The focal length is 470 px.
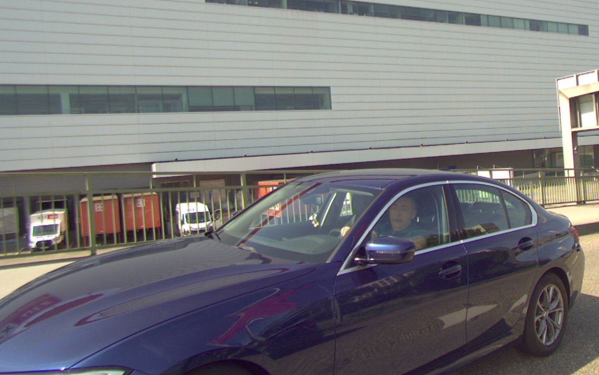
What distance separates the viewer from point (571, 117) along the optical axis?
15.5m

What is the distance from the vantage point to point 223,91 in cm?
4687

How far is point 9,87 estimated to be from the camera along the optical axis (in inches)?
1643

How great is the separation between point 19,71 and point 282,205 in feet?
146

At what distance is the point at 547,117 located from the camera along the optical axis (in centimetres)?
6194

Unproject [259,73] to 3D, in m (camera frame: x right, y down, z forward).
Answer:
(-3.92, -11.06, 47.99)

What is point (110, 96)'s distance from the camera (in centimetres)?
4355

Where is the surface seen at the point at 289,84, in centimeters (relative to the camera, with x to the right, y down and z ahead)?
(-99, -1029, 4904)

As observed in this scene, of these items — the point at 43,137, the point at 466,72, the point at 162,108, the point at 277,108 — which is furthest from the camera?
the point at 466,72

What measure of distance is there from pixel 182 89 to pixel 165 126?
3.85 meters

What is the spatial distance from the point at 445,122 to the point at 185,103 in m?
30.3

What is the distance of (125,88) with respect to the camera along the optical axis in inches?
1743

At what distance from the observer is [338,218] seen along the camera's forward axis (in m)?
4.26

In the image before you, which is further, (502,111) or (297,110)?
(502,111)

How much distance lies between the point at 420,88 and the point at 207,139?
25.5 m

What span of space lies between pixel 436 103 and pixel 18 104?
138 feet

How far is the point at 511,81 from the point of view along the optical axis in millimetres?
59769

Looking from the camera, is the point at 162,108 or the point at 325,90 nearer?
the point at 162,108

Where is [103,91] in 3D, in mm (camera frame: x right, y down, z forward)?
(-17033, -8135, 43369)

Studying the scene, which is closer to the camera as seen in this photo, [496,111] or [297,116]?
[297,116]

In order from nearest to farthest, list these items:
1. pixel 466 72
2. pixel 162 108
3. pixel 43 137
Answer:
1. pixel 43 137
2. pixel 162 108
3. pixel 466 72

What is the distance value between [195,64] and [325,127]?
14393 mm

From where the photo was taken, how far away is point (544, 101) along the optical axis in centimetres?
6182
